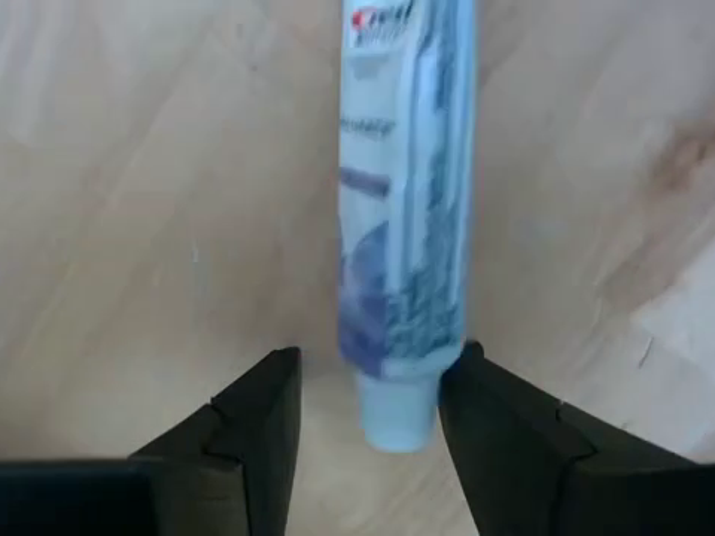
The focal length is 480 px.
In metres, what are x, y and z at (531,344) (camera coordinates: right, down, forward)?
(0.037, 0.017, 0.106)

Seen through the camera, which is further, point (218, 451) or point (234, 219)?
point (234, 219)

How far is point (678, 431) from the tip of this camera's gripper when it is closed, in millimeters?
74

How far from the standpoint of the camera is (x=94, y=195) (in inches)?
3.62

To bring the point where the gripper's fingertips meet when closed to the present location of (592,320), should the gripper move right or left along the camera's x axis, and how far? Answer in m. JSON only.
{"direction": "right", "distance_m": 0.048}

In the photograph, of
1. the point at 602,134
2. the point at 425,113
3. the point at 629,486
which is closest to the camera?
the point at 629,486

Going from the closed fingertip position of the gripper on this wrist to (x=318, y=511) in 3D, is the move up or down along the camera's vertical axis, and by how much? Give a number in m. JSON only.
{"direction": "down", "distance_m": 0.040}

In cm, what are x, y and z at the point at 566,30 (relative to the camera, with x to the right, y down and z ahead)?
(3.7, -4.2, 8.8)

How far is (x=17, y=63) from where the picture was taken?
8.4 cm

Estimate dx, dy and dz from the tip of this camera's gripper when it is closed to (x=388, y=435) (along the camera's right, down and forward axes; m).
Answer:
(0.004, 0.011, -0.020)

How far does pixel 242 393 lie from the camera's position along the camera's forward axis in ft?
0.250

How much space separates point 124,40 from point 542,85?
77 millimetres

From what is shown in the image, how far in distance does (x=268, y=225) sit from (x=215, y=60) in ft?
0.105

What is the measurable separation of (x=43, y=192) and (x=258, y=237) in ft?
0.143

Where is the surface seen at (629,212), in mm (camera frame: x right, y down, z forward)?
(53, -11, 99)

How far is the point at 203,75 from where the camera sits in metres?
0.087

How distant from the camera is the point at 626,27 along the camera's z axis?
0.089 metres

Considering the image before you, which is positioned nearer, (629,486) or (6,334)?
(629,486)

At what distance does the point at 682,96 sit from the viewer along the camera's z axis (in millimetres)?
93

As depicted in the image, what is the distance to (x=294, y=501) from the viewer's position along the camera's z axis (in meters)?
0.116

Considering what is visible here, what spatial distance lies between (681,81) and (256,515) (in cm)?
10.3

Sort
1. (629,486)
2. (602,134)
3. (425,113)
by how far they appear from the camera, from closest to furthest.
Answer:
(629,486)
(425,113)
(602,134)

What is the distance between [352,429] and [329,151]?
62 mm

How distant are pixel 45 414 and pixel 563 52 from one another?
5.21 inches

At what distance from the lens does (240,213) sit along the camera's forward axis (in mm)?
95

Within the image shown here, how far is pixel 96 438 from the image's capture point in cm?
10.8

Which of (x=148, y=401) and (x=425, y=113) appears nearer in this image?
(x=425, y=113)
